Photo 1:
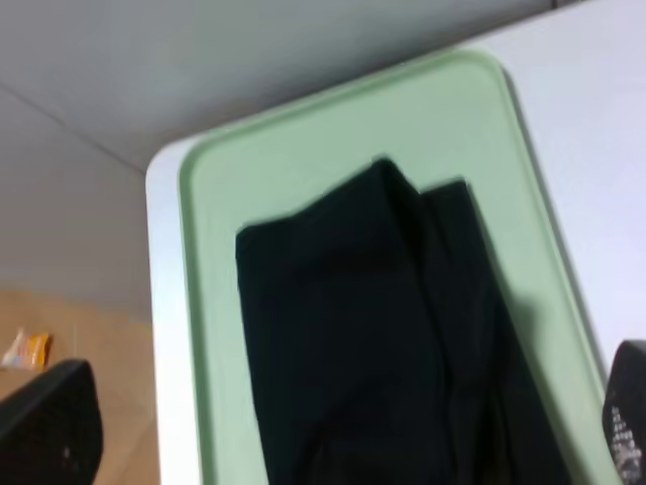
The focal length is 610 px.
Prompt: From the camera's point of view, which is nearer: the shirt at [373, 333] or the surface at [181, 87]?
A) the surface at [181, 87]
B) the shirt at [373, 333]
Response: B

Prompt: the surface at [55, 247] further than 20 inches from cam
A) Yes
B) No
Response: A

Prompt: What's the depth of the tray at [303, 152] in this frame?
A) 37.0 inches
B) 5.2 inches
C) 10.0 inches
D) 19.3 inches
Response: D

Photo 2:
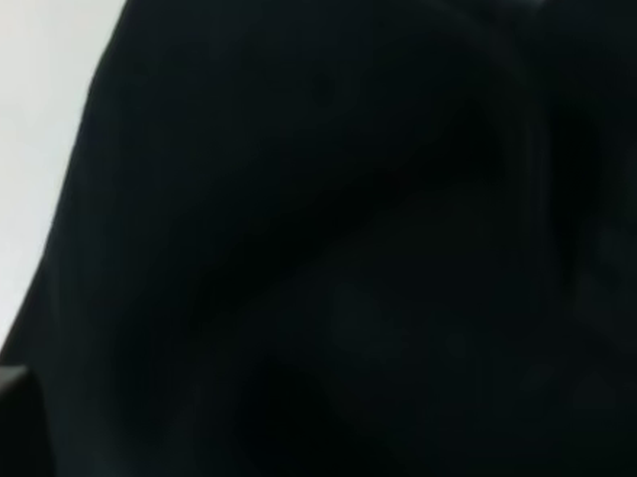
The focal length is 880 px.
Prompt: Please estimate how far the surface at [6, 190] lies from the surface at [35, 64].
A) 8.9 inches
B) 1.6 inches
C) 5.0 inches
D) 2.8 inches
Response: B

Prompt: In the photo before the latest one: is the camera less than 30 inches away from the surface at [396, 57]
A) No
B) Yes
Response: B

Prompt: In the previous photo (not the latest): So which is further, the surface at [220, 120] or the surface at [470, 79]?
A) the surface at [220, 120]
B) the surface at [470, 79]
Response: A

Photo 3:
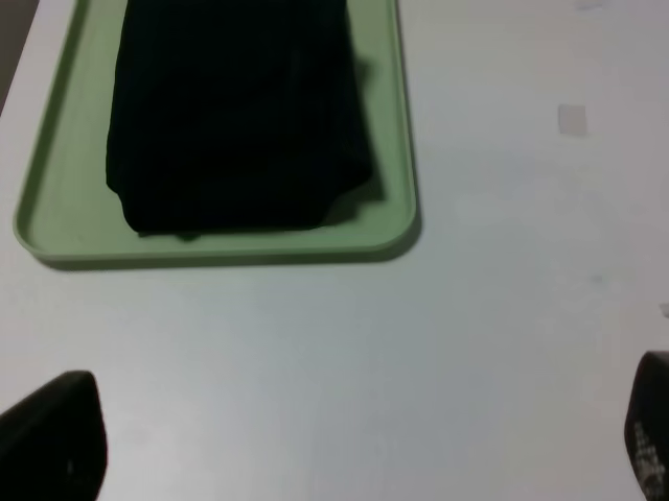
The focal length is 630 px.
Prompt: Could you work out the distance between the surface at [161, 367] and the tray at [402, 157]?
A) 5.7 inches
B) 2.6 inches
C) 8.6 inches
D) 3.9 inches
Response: C

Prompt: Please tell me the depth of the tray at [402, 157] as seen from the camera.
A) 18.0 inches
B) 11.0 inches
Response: A

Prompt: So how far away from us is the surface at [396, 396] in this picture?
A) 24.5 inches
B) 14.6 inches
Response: B

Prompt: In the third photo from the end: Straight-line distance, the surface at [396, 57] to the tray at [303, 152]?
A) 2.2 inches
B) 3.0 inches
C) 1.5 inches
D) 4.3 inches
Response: D

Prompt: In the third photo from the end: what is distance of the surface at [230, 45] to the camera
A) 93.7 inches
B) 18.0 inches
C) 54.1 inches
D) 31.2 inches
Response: B

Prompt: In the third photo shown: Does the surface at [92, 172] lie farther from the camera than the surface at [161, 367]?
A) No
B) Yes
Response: B

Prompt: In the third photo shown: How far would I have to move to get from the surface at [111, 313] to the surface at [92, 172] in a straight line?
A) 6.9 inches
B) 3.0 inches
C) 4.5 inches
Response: C

